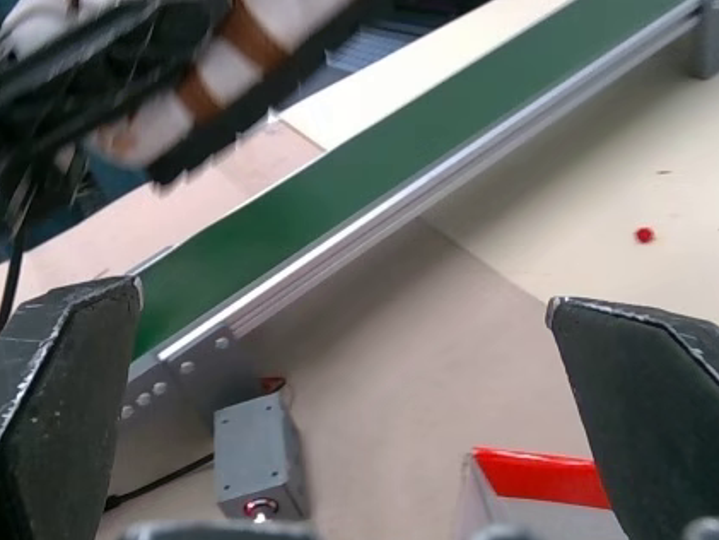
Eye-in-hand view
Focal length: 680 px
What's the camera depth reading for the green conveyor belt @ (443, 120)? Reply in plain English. The green conveyor belt @ (443, 120) lies at roughly 18.2in from the camera.
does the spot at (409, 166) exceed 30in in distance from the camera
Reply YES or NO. NO.
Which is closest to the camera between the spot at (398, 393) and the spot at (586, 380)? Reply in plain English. Of the spot at (398, 393) and the spot at (586, 380), nearest the camera position is the spot at (586, 380).
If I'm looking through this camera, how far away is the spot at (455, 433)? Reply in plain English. From the look of it, the spot at (455, 433) is 13.7in from the camera.
